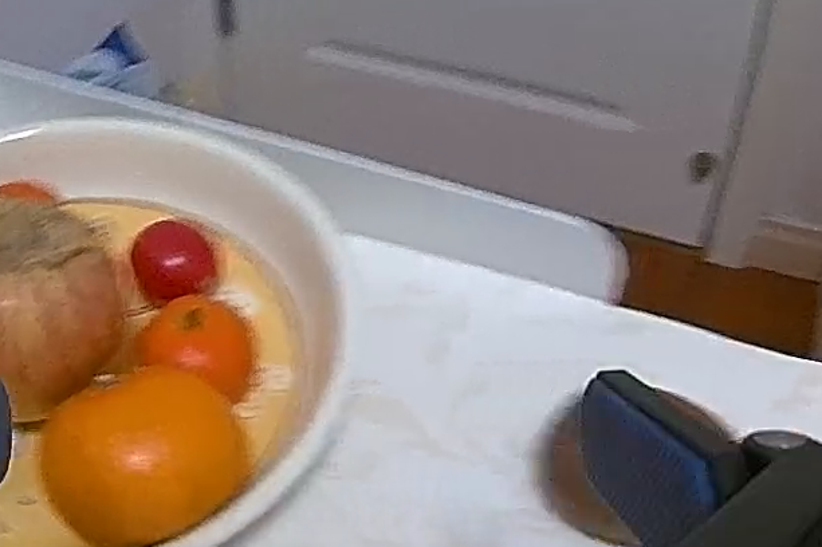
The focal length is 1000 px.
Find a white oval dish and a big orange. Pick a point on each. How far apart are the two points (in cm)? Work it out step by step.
White oval dish: pixel (225, 185), depth ≈ 36.4 cm
Big orange: pixel (144, 457), depth ≈ 24.9 cm
Gap across the image ≈ 6.9 cm
Depth gap = 36.4 - 24.9 = 11.5 cm
Distance = √(gap across the image² + depth gap²) = √(6.9² + 11.5²) = 13.4 cm
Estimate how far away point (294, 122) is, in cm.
156.3
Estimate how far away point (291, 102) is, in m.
1.539
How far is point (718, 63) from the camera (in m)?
1.179
